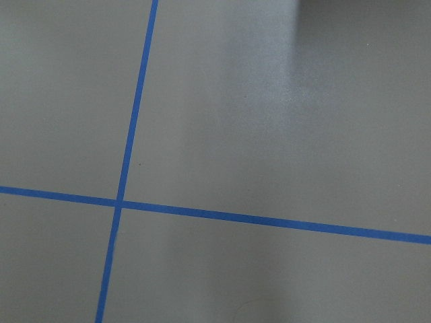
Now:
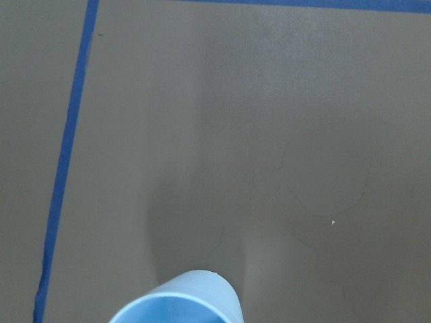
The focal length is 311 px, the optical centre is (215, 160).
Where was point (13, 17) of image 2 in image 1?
[67, 218]
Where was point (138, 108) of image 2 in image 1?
[145, 282]
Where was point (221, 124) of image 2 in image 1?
[196, 296]
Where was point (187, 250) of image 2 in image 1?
out of view
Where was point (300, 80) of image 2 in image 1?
[243, 269]
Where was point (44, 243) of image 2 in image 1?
out of view
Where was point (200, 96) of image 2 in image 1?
[183, 277]
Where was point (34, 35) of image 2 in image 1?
[80, 230]
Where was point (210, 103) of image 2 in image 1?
[189, 282]
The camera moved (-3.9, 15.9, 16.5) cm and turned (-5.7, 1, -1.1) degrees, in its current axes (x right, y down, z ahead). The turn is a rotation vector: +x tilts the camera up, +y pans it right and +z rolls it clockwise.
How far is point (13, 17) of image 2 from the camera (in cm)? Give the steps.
Same point in image 1: (67, 218)
Lens distortion: small
Corrected for the turn = (67, 218) rotated by (5.7, -1, 1.1) degrees = (61, 184)
Shift in y = 184 − 17 = 167 px
Pixels from centre = 184 − 160 = 24 px
Depth = (focal length × move down − pixels from centre × move ahead) ÷ shift = (311 × 15.9 − 24 × 16.5) ÷ 167 = (4944.9 − 396) ÷ 167 = 4548.9 ÷ 167 = 27.2 cm
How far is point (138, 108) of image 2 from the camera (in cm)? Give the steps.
Same point in image 1: (145, 282)
Lens distortion: small
Corrected for the turn = (145, 282) rotated by (5.7, -1, 1.1) degrees = (140, 247)
Shift in y = 247 − 108 = 139 px
Pixels from centre = 247 − 160 = 87 px
Depth = (focal length × move down − pixels from centre × move ahead) ÷ shift = (311 × 15.9 − 87 × 16.5) ÷ 139 = (4944.9 − 1435.5) ÷ 139 = 3509.4 ÷ 139 = 25.2 cm
